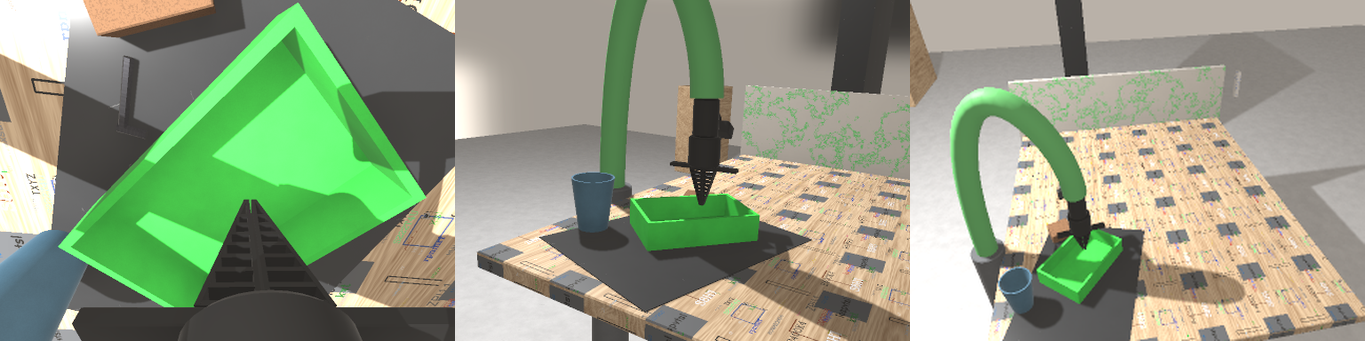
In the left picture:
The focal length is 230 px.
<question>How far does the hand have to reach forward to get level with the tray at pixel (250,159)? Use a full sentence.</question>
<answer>The tray at pixel (250,159) lies ahead of the gripper tips, along the gripper axis, by 45 millimetres.</answer>
